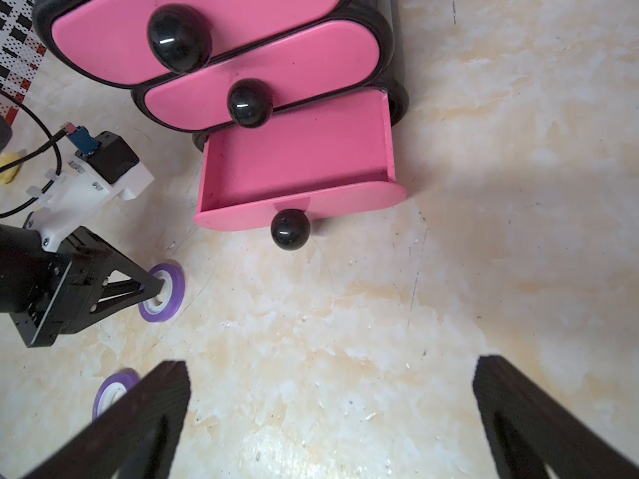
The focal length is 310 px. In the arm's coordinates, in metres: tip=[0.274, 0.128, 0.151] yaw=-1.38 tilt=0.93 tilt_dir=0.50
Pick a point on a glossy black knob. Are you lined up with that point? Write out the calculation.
Glossy black knob: at (180, 42)
Going straight down, the gripper lands at: (407, 364)
Gap right in the image ≈ -0.074 m
Gap up in the image ≈ 0.142 m
Image right, in the arm's axes = (cos(yaw), sin(yaw)) = (cos(-1.38), sin(-1.38)) = (0.190, -0.982)
Image up, in the arm's axes = (-sin(yaw), cos(yaw)) = (0.982, 0.190)
Move = gap right × image right + gap up × image up = -0.074 × (0.190, -0.982) + 0.142 × (0.982, 0.190) = (0.125, 0.100) m
Goal = tip + move = (0.274, 0.128) + (0.125, 0.100) = (0.399, 0.228) m
Distance to move = √(0.125² + 0.100²) = 0.160 m
Lined up (within 0.02 m)? 0.160 ≥ 0.02, so no
